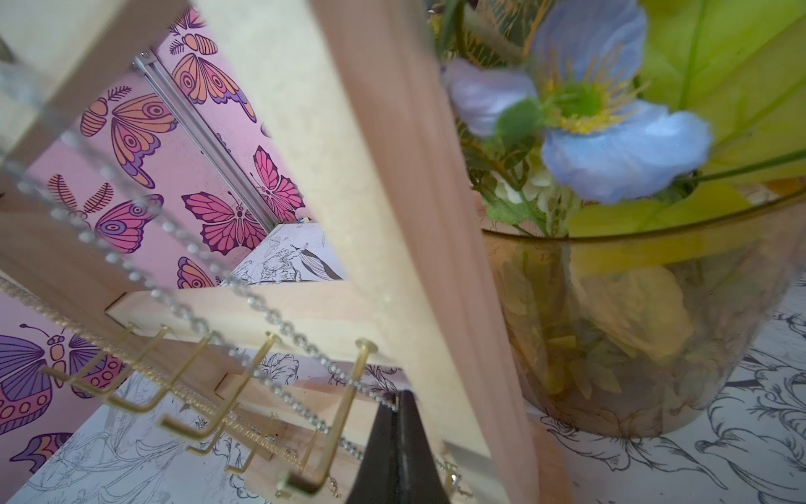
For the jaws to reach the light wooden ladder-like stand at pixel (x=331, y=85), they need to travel one centimetre to the left, nine centimetres up and three centimetres back.
